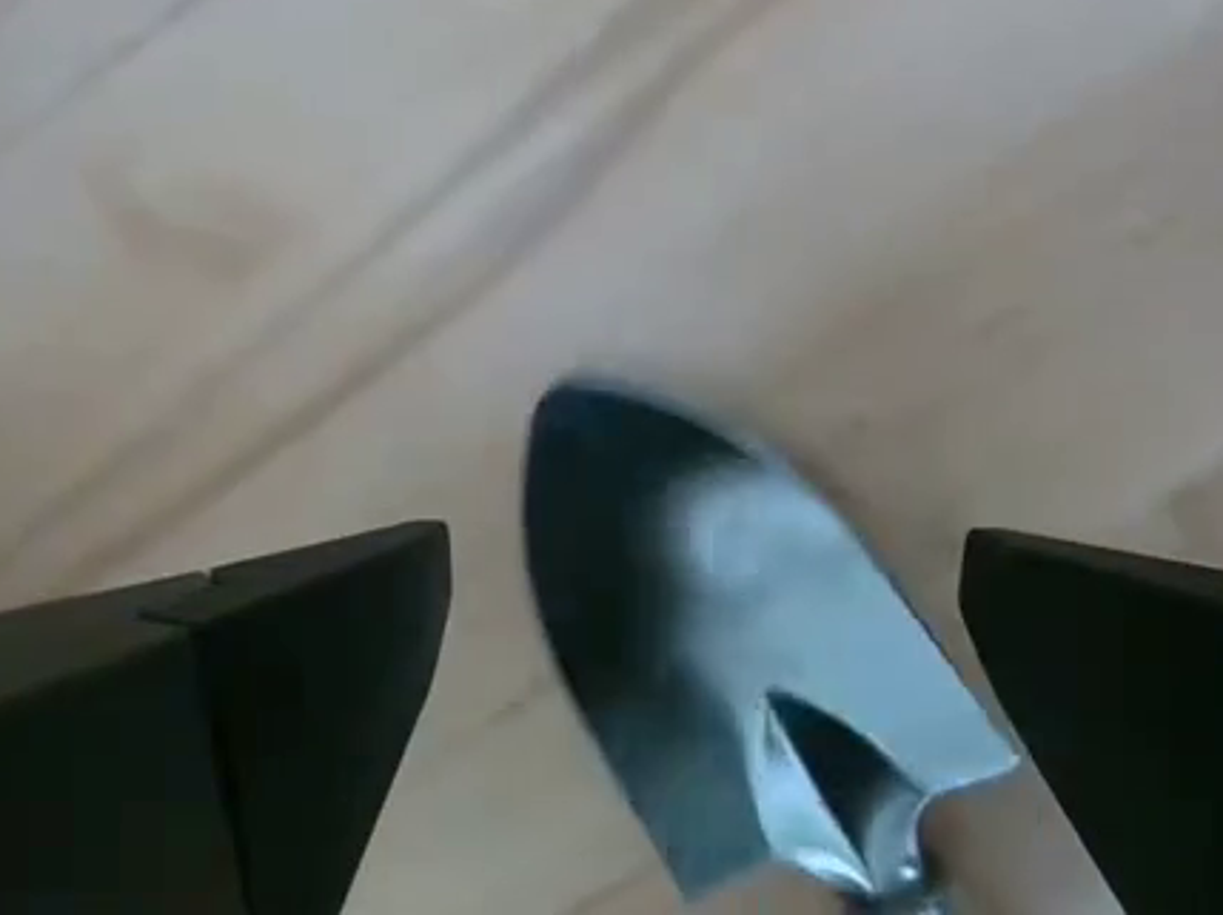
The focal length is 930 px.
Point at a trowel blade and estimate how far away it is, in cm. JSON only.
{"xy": [782, 714], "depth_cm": 12.1}
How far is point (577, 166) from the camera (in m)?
0.12
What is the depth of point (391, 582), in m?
0.09
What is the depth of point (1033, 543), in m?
0.09
